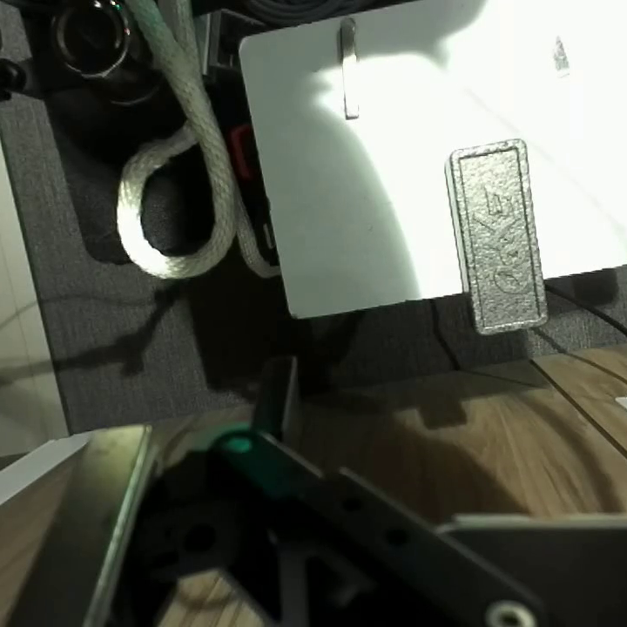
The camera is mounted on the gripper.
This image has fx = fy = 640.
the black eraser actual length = 12.8cm.
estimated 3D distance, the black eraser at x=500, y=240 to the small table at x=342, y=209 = 11.2cm.
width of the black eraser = 5.4cm.
